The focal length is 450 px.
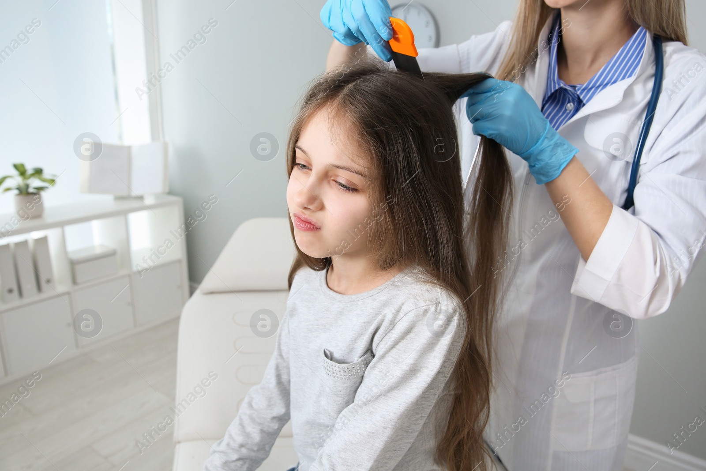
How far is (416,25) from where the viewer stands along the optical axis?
1810 mm

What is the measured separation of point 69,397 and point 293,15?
6.57ft

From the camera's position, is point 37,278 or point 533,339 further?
point 37,278

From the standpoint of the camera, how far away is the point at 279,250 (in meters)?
1.83

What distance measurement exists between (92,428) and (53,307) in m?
0.69

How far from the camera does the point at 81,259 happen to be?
2.27 metres

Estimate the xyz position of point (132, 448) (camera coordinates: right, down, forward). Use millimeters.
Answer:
(-844, 815, 1726)

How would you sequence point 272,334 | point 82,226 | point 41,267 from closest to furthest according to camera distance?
1. point 272,334
2. point 41,267
3. point 82,226

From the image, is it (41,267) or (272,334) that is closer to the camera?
(272,334)

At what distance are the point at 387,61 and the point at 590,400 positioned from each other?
73 cm

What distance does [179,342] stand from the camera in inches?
57.6

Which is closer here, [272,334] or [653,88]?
[653,88]

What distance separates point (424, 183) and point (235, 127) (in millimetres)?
1959

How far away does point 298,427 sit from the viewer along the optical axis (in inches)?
32.1

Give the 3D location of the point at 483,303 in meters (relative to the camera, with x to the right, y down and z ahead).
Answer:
(0.24, 0.12, 0.82)

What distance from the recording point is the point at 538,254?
2.93 feet

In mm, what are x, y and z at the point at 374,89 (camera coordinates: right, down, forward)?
(32, -221, 683)

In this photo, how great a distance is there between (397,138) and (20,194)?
2.12 meters

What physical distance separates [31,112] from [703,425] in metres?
3.14

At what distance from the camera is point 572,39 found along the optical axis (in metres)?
0.86

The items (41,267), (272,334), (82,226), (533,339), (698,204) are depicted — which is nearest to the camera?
(698,204)

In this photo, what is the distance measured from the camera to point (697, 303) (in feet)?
4.72

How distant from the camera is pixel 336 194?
68 centimetres
